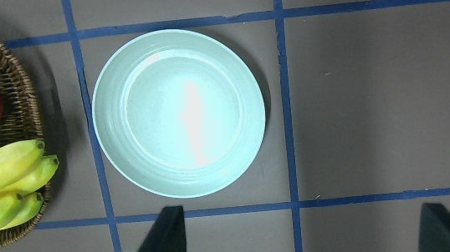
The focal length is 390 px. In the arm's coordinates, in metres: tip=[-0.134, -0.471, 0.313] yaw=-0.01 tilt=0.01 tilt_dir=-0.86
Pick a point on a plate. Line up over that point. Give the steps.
Plate: pixel (178, 107)
Spot straight below the gripper: (287, 94)
Gap right in the image ≈ -0.129 m
Gap up in the image ≈ -0.012 m
Image right, in the arm's axes = (cos(yaw), sin(yaw)) = (cos(-0.01), sin(-0.01)) = (1.000, -0.010)
Image up, in the arm's axes = (-sin(yaw), cos(yaw)) = (0.010, 1.000)
Move = gap right × image right + gap up × image up = -0.129 × (1.000, -0.010) + (-0.012) × (0.010, 1.000) = (-0.129, -0.011) m
Goal = tip + move = (-0.134, -0.471) + (-0.129, -0.011) = (-0.263, -0.482) m
Distance to move = √((-0.129)² + (-0.011)²) = 0.129 m
Lined up to begin with (within 0.02 m)? 0.129 ≥ 0.02, so no
